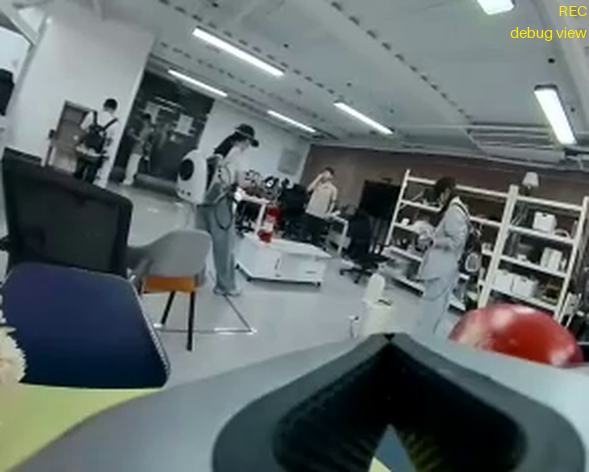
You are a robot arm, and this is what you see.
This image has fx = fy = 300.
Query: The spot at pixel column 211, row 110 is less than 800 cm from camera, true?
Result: yep
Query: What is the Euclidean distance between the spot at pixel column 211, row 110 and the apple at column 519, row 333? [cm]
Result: 560 cm
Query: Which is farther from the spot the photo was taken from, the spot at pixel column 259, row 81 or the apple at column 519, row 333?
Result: the spot at pixel column 259, row 81
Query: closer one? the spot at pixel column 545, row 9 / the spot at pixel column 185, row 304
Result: the spot at pixel column 545, row 9
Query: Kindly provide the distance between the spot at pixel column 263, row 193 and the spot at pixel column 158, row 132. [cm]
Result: 223 cm
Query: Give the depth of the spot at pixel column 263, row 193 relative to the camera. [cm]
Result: 468 cm
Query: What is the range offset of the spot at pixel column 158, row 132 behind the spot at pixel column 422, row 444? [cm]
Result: 502 cm
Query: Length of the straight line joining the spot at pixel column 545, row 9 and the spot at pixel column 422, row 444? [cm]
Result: 234 cm
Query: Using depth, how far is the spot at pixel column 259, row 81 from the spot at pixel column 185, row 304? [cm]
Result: 408 cm
